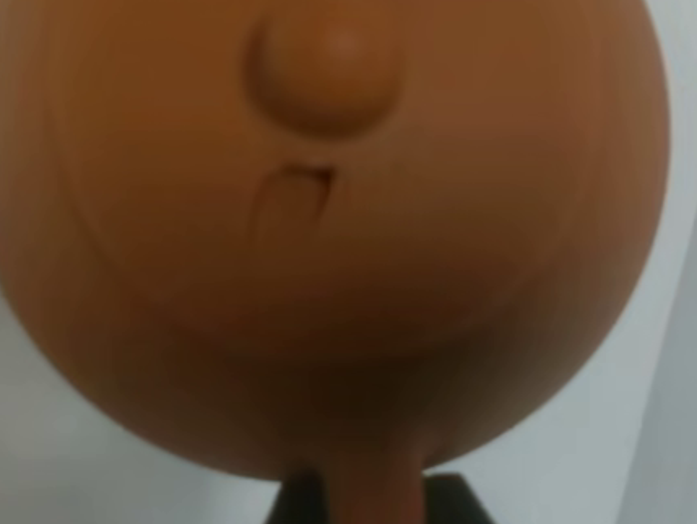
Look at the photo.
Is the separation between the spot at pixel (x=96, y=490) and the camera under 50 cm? Yes
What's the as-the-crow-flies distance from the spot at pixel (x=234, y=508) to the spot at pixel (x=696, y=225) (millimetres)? Around 302 mm.
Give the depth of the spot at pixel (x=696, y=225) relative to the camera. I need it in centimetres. I'd say 45.4 cm.
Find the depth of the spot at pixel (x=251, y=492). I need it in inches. Roughly 9.1 in from the viewpoint.
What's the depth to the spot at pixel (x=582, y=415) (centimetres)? Roughly 37.4 cm from the viewpoint.
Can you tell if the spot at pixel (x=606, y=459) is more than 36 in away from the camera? No
